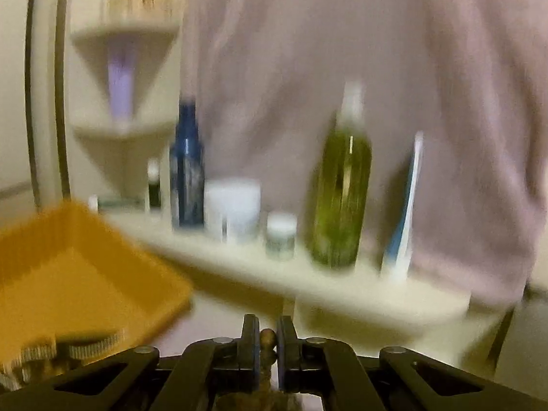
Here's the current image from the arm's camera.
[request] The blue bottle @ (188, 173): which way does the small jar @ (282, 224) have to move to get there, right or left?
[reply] left
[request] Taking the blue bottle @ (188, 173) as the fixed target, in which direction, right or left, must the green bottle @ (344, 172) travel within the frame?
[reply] left
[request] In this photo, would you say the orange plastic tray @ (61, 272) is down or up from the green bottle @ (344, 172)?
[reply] down
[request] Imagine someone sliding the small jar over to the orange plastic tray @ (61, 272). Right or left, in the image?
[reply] left
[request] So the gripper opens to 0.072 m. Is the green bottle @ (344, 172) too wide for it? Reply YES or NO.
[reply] NO
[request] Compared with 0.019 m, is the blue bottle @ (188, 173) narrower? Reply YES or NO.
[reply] NO
